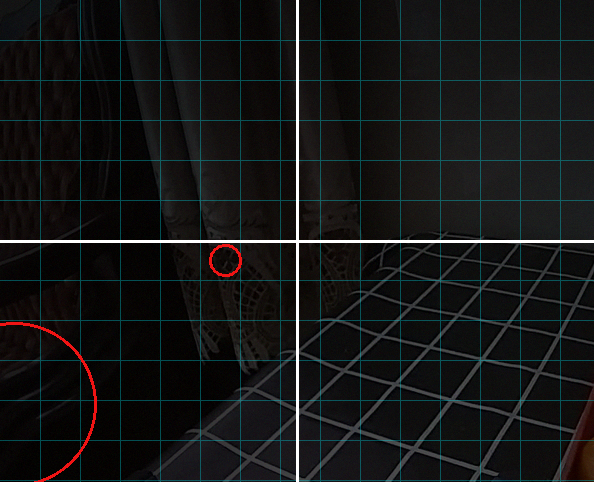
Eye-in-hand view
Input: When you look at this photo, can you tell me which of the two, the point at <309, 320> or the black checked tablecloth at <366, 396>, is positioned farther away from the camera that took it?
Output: point at <309, 320>
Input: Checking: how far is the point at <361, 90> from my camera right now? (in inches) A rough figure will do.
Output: 24
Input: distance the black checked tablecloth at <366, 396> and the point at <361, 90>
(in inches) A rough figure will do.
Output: 15
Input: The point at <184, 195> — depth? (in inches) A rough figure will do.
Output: 23
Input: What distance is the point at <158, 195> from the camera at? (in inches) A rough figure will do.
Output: 26
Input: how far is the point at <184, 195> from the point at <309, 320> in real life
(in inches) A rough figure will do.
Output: 8
